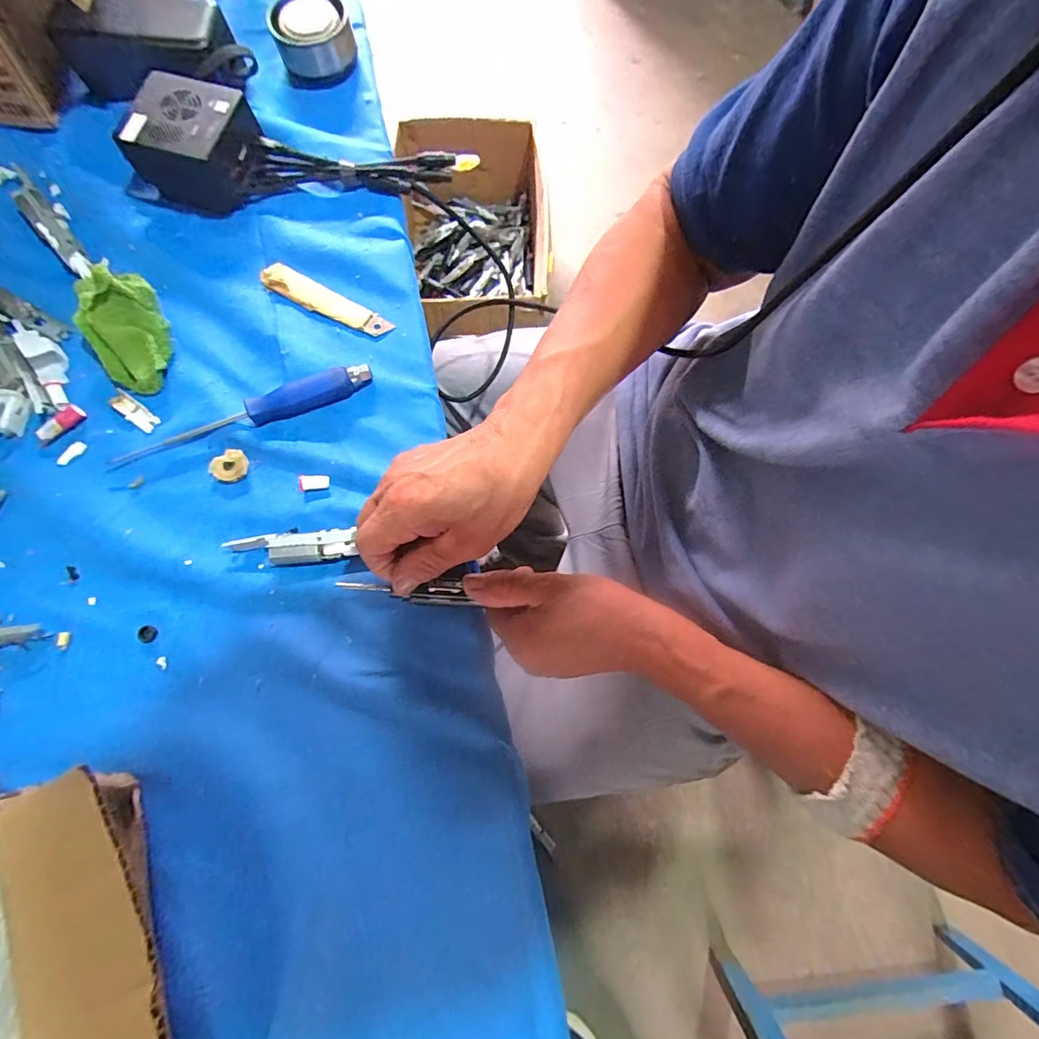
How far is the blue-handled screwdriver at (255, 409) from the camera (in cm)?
34.6
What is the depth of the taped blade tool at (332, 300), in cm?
37.5
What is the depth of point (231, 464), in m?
0.340
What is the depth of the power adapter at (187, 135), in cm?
37.9
